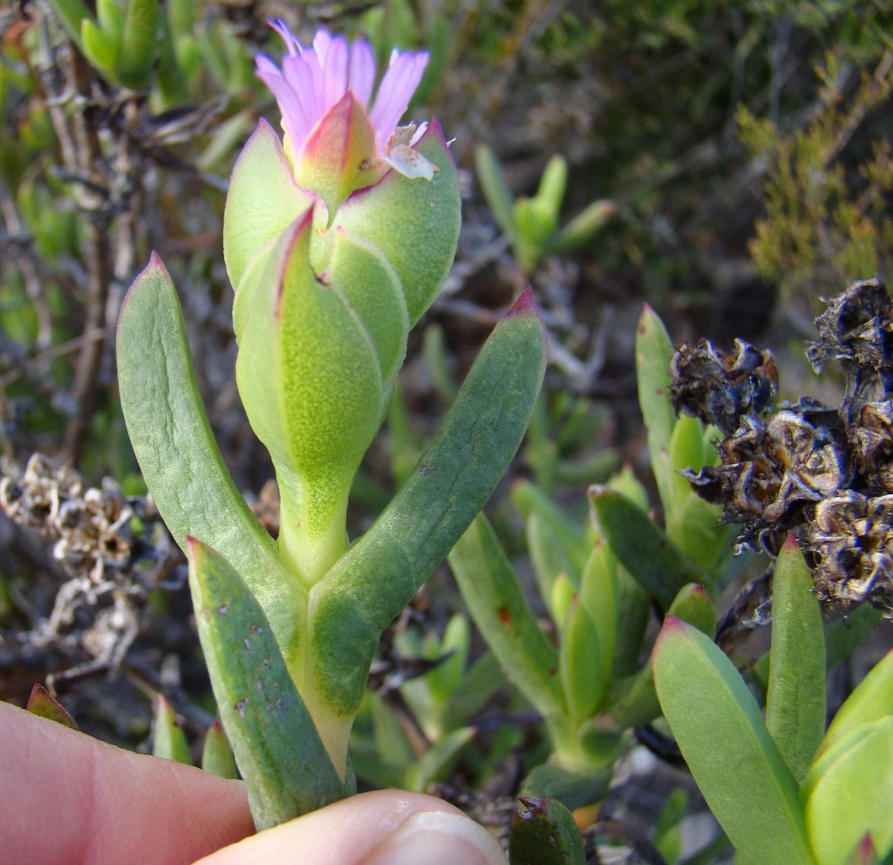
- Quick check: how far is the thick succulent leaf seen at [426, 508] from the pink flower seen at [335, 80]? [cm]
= 4.2
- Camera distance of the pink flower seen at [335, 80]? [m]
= 0.114
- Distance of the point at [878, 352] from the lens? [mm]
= 120
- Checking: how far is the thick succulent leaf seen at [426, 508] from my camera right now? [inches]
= 4.6
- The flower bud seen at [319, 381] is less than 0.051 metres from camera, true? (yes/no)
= no
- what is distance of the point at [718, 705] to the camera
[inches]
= 4.3
